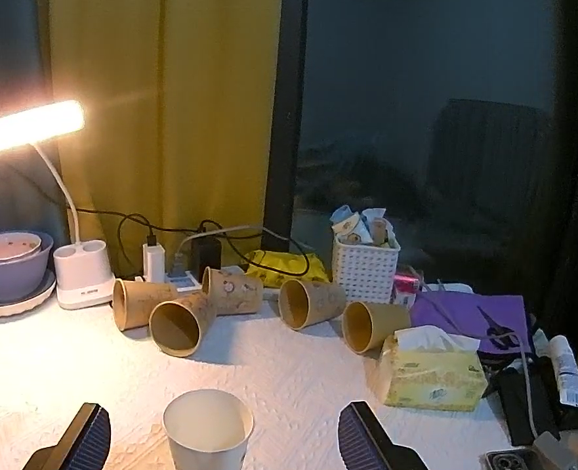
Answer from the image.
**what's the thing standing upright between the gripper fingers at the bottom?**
It's a cup.

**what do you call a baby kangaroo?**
a joey

**Distance, the lit desk lamp at (26, 127) to the point at (500, 151)?**
101.6 centimeters

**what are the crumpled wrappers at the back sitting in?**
a white basket

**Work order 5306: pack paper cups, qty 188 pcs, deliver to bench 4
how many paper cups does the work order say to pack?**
The work order says to pack 188 pcs.

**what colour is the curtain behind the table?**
The curtain is yellow.

